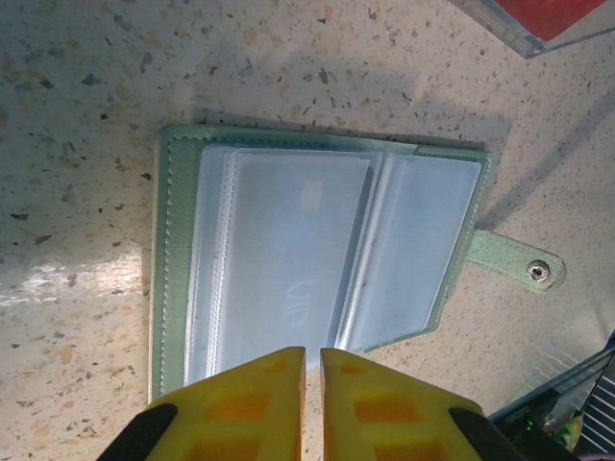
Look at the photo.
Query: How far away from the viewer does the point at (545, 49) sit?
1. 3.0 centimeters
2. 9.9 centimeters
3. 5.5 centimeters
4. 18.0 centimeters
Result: 4
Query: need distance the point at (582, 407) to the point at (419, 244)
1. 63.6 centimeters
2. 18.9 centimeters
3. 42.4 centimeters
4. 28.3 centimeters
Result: 1
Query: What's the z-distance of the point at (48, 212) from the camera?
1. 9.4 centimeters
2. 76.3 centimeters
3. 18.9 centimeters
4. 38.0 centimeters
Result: 1
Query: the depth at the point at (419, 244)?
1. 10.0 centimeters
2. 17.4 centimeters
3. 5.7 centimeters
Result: 2
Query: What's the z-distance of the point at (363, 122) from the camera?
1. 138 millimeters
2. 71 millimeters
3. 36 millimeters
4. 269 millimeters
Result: 1
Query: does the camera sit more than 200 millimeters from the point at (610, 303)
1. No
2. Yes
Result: 2
